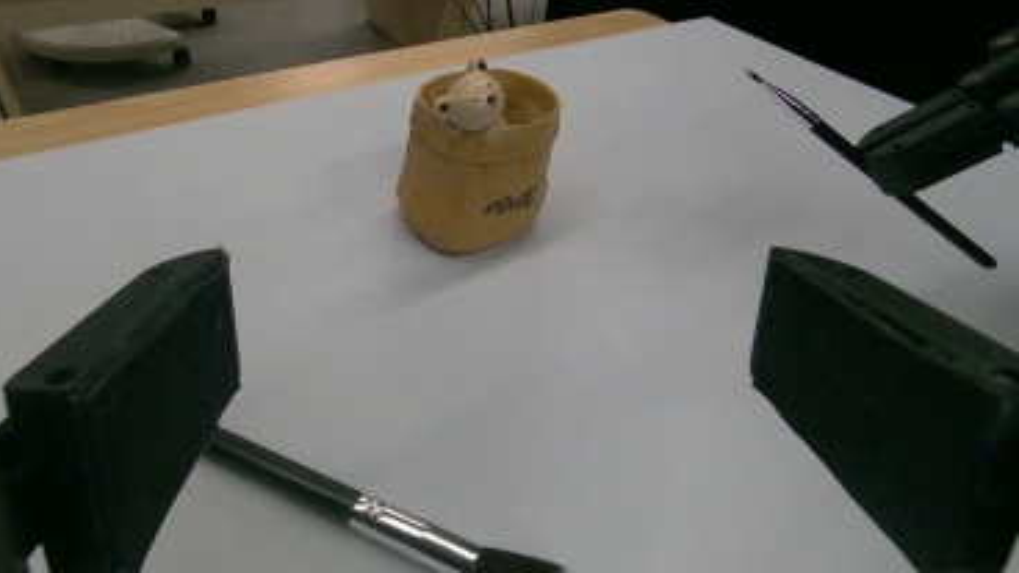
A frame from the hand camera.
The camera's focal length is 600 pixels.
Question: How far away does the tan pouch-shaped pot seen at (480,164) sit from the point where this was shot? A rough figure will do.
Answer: The tan pouch-shaped pot seen at (480,164) sits about 30 cm away.

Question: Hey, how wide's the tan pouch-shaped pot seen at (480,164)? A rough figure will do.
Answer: Around 7 cm across.

